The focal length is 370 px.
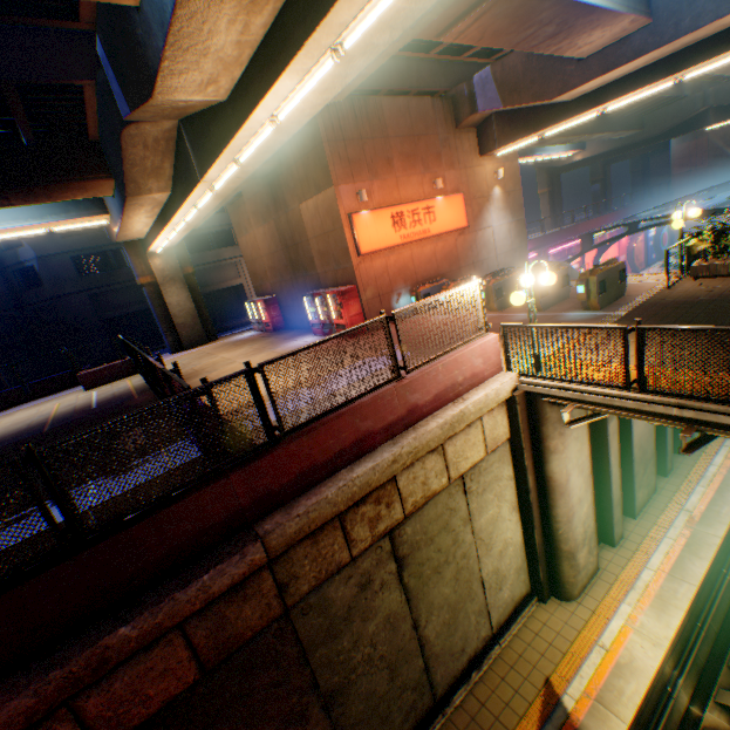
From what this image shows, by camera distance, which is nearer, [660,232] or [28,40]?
[28,40]

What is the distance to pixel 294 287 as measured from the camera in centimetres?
2010

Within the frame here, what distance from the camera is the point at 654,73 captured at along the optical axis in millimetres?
12735

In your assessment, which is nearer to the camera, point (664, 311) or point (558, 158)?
point (664, 311)

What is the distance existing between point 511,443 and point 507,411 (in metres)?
0.81

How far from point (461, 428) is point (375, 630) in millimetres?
3955

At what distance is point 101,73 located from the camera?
954 centimetres

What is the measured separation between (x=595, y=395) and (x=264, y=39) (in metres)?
8.30

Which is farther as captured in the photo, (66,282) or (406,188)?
(66,282)

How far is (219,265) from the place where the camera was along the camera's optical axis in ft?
116

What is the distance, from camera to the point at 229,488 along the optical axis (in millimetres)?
5072

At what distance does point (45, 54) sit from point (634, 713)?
1979 cm

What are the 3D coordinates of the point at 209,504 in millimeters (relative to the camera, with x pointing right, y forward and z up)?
(-2051, 4942, -1840)

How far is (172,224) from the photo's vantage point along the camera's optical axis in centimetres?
1573

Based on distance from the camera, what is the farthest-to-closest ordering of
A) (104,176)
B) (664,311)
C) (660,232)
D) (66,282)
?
1. (660,232)
2. (66,282)
3. (104,176)
4. (664,311)

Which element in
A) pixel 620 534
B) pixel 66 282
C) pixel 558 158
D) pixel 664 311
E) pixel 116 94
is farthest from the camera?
pixel 558 158

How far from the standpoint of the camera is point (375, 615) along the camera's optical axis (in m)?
6.66

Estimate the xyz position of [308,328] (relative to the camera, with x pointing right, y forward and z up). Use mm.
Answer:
(-3058, 20550, 1984)

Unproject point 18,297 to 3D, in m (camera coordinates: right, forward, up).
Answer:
(-27.16, 29.59, 5.32)

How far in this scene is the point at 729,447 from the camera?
519 inches

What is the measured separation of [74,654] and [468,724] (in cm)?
769

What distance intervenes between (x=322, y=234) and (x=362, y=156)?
3405mm

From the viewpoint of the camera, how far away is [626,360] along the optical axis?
20.3 feet
